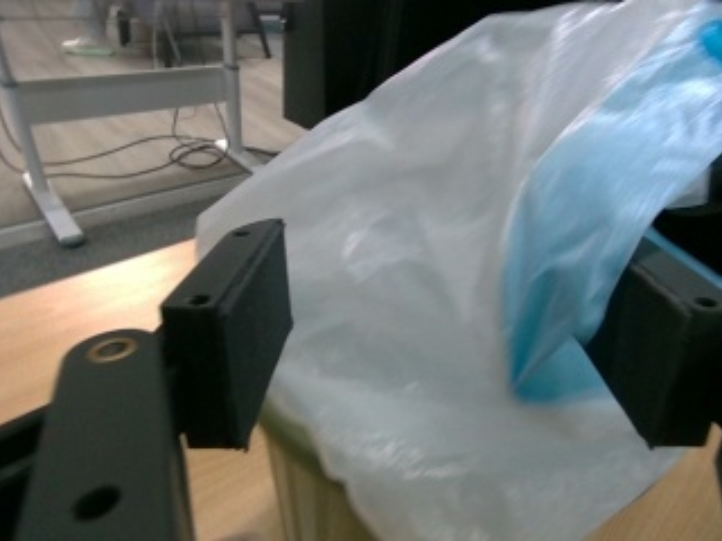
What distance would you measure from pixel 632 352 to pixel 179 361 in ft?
0.254

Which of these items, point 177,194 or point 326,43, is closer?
point 326,43

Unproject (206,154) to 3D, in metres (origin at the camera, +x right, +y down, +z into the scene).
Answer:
(-0.671, -0.510, 2.199)

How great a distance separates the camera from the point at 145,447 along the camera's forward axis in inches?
2.23

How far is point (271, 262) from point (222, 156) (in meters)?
2.221

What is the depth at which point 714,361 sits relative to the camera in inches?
2.82

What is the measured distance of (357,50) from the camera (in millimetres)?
1749

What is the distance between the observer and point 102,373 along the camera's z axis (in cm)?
7.0

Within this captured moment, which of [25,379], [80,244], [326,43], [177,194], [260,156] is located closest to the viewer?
[25,379]

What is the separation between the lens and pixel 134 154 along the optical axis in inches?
84.09

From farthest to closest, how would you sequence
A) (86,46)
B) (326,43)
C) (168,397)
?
(86,46) → (326,43) → (168,397)

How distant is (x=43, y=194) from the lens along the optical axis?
1744mm

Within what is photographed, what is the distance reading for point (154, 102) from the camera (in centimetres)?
187.6

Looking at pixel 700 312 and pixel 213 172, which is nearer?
pixel 700 312

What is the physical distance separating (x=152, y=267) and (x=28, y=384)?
173 mm

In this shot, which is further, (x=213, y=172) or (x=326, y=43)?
(x=213, y=172)

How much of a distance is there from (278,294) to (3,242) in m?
1.827

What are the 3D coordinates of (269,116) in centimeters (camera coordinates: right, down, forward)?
(-48.4, -83.1, 266.8)

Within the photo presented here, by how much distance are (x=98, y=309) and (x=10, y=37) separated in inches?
142.61

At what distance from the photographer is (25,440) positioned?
7.2cm

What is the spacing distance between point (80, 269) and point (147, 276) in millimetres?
1138

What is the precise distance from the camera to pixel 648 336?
3.13 inches

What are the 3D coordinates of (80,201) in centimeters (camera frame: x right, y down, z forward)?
(-98.3, -24.3, 179.8)
